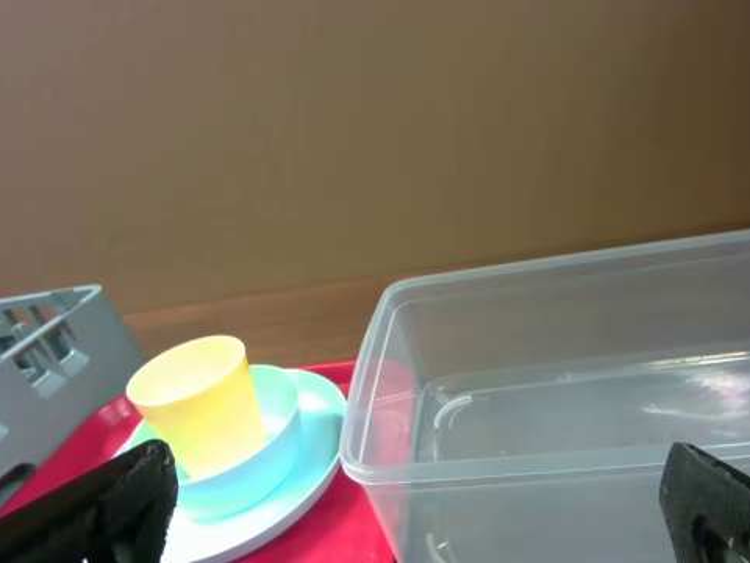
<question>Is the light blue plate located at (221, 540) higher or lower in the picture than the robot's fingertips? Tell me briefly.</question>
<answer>The light blue plate located at (221, 540) is lower in the picture.</answer>
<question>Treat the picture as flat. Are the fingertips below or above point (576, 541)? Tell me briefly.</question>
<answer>The fingertips appear above point (576, 541) in the picture.</answer>
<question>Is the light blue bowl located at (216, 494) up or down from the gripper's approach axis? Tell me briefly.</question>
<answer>It's down.</answer>
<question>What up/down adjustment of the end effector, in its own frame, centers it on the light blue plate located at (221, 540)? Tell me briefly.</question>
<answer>Looks like 20.5 centimetres down.</answer>
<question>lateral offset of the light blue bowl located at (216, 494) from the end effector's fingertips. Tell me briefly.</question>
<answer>12.7 centimetres to the left, approximately.</answer>
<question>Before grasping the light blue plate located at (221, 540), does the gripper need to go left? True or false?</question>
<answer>true</answer>
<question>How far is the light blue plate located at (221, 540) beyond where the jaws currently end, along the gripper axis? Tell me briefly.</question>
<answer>Estimated 14.4 centimetres.</answer>
